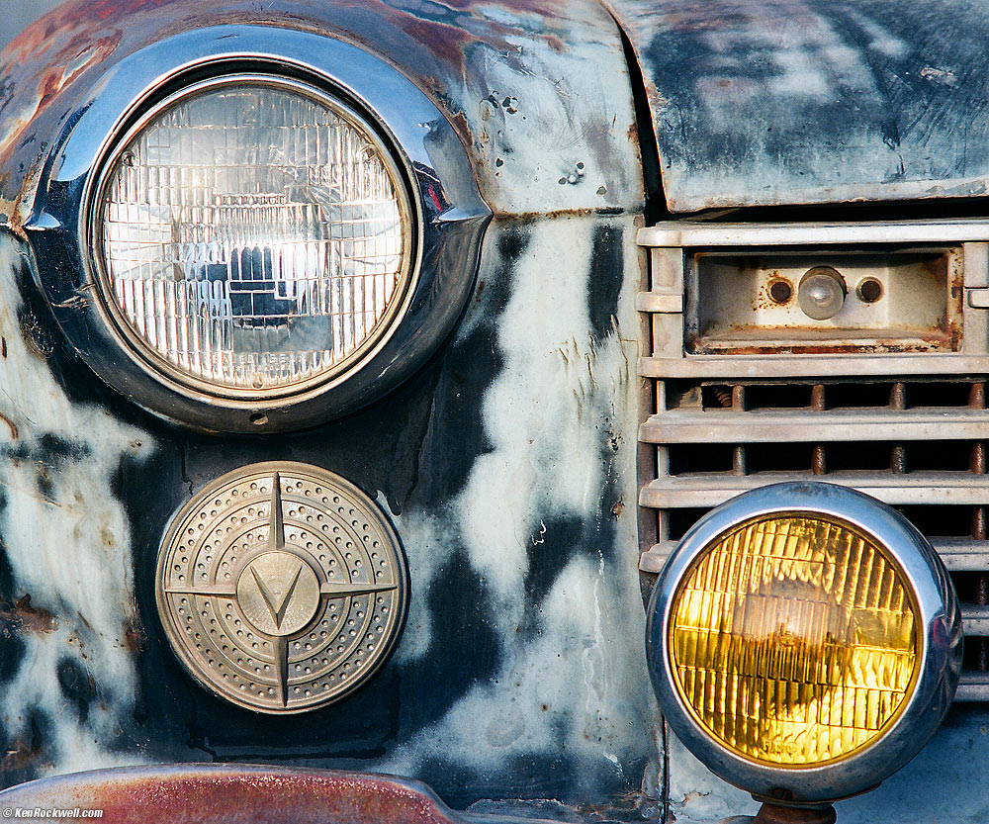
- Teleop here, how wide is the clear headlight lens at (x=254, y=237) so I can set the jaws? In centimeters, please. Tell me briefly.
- The span of the clear headlight lens at (x=254, y=237) from edge to edge is 16.7 centimeters.
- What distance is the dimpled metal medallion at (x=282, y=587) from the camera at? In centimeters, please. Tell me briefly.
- The estimated depth of the dimpled metal medallion at (x=282, y=587) from the camera is 88.3 centimeters.
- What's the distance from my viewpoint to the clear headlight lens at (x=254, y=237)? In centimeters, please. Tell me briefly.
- In camera coordinates, the clear headlight lens at (x=254, y=237) has a depth of 85.2 centimeters.
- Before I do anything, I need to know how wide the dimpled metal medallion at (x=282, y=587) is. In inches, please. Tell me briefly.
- The span of the dimpled metal medallion at (x=282, y=587) from edge to edge is 5.4 inches.
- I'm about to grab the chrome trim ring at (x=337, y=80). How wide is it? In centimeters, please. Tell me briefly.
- To fit around the chrome trim ring at (x=337, y=80), the fingers should spread 24.8 centimeters.
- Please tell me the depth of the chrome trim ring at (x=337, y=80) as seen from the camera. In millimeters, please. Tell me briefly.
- In camera coordinates, the chrome trim ring at (x=337, y=80) has a depth of 854 millimeters.
